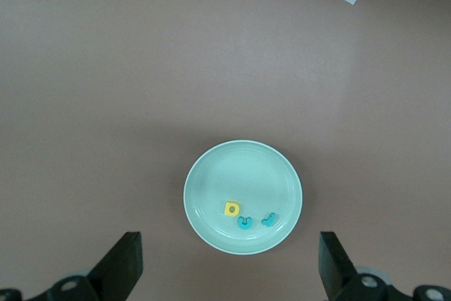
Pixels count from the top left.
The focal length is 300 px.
the blue plate at pixel (243,196) depth along approach from the fingertips = 349 mm
